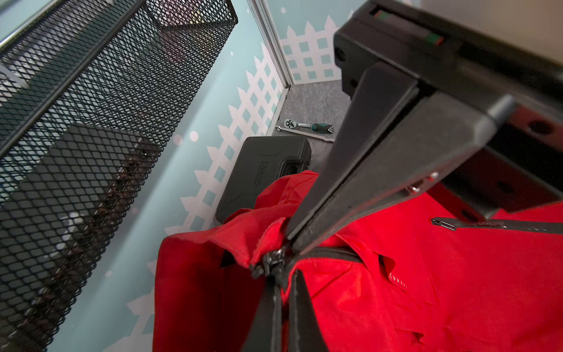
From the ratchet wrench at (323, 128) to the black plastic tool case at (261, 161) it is 7.6 in.
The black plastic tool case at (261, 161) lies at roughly 19.8 in from the camera.
